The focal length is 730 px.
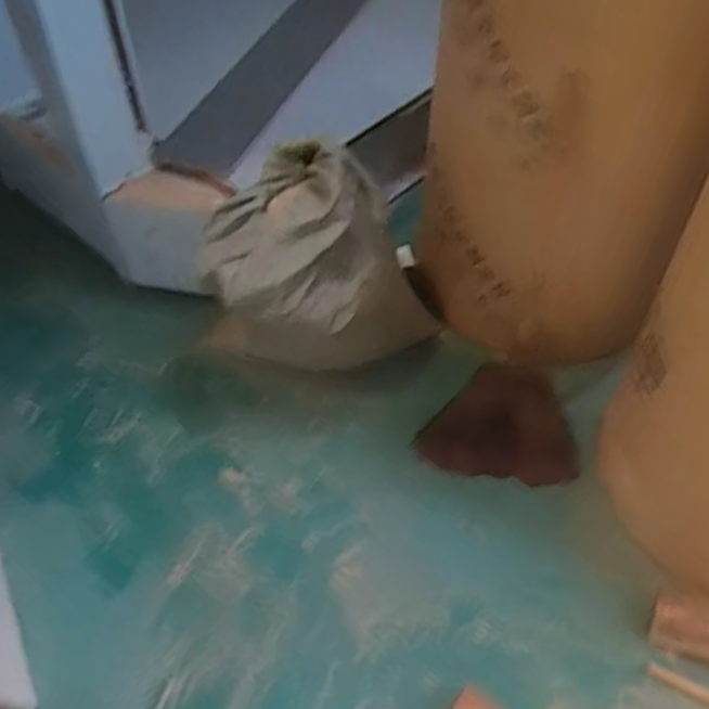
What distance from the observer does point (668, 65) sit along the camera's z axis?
1.169 m

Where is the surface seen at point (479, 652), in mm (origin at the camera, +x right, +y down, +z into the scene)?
(236, 561, 1375)

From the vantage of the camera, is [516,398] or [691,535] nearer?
[691,535]

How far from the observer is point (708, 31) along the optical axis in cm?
112.7

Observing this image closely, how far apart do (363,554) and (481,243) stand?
28.32 inches

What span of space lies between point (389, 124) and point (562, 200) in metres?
0.621

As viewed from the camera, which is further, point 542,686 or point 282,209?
point 282,209

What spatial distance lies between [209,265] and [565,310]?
746 mm

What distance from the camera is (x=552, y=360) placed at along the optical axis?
1581 millimetres

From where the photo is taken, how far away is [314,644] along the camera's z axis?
1367mm

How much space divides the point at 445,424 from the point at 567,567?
38.9cm

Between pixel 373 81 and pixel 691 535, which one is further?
pixel 373 81

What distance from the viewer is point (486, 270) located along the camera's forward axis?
1.647 meters

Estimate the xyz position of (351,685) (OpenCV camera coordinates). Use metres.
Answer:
(-0.005, 0.601, 1.323)

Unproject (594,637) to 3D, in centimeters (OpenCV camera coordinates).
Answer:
(45.5, 53.8, 138.4)

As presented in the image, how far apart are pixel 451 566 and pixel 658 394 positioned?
53.7 cm

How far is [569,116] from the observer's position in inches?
50.30

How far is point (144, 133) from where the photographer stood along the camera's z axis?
1636 mm

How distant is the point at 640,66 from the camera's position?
1.181 meters

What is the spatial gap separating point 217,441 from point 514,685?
76.7 cm

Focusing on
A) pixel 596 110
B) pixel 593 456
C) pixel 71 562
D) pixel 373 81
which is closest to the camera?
pixel 596 110

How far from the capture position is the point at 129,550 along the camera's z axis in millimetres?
1461

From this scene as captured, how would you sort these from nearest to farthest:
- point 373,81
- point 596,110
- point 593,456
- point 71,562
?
point 596,110, point 71,562, point 593,456, point 373,81
